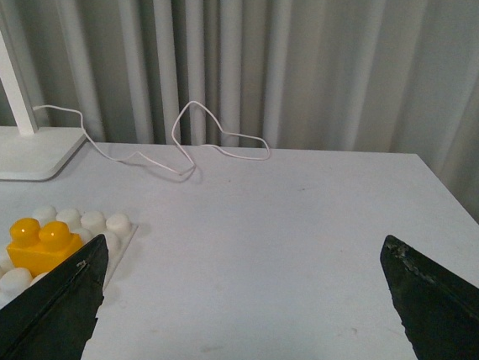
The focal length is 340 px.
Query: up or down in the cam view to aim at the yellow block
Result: down
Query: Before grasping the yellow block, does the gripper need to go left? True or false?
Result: true
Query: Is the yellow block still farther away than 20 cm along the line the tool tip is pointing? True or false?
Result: false
